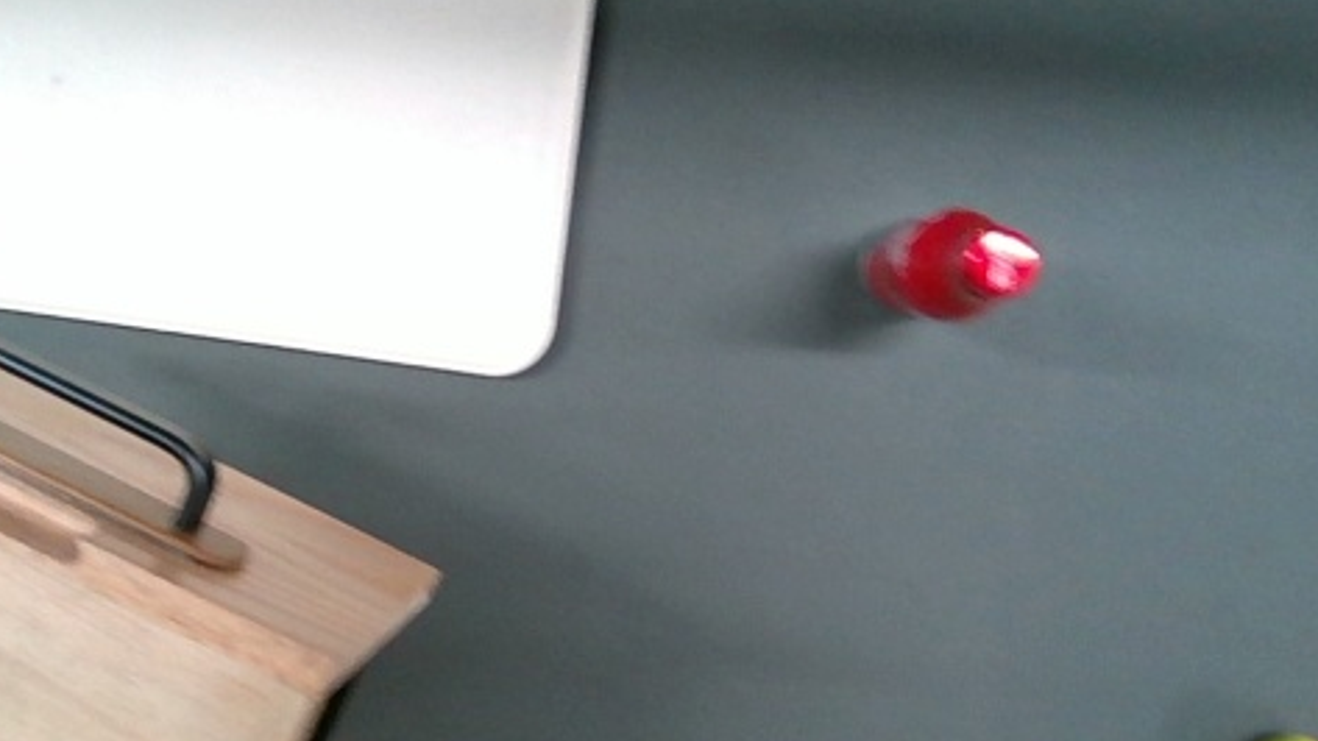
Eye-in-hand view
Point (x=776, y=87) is 0.0 inches above the table.
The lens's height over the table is 24.7 inches.
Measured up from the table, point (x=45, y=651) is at 8.2 inches.
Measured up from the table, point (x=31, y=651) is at 8.2 inches.
